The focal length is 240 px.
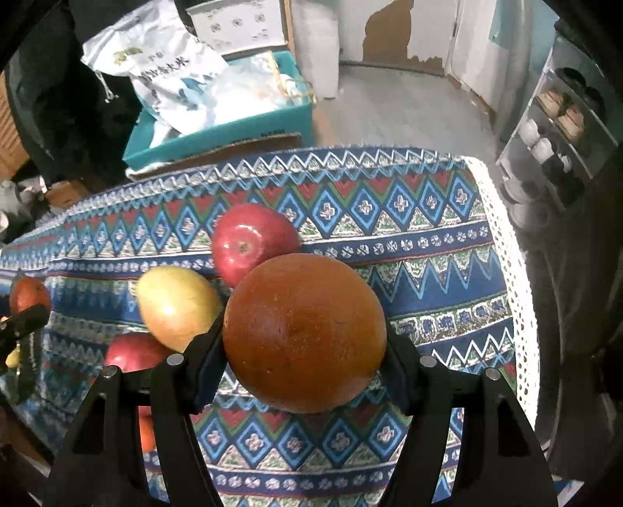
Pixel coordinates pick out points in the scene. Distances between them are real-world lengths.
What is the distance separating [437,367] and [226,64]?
0.59 metres

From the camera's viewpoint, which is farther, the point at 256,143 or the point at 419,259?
the point at 256,143

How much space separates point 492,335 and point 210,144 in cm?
44.8

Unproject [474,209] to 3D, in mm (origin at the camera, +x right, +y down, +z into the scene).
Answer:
(176, -44, 197)

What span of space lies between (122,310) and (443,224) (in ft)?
1.14

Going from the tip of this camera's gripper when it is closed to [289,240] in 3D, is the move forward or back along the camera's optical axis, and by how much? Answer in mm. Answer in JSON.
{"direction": "forward", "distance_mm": 42}

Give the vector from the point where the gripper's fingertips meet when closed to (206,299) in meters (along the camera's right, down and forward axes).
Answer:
(-0.068, -0.003, 0.028)

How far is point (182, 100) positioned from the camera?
0.34 metres

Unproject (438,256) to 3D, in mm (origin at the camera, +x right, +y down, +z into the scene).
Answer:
(126, 4, 195)

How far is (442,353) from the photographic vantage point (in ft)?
0.52

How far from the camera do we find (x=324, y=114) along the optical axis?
859 mm

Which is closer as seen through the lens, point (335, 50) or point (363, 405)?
point (363, 405)

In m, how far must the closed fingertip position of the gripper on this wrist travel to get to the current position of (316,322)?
0.06

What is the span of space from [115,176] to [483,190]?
3.265ft

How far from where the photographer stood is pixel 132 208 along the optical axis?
0.24m

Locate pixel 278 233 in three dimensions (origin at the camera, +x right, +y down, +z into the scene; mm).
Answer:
(-16, -13, 166)

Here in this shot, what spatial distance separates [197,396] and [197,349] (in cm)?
2.0

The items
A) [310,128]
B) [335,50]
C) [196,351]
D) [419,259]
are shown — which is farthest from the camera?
[335,50]

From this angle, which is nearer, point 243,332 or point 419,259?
point 243,332

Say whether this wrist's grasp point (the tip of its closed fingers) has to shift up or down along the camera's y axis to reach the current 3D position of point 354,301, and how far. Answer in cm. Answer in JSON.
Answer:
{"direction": "up", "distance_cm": 2.0}

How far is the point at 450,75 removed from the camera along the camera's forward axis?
39.49 inches

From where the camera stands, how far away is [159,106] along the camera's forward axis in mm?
342

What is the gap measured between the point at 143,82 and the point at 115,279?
0.36 meters

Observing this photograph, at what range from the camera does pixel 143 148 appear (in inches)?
14.75

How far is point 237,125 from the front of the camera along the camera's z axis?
32.9cm

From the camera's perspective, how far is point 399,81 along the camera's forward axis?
991 millimetres

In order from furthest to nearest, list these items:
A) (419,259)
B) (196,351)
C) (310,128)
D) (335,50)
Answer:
(335,50)
(310,128)
(419,259)
(196,351)
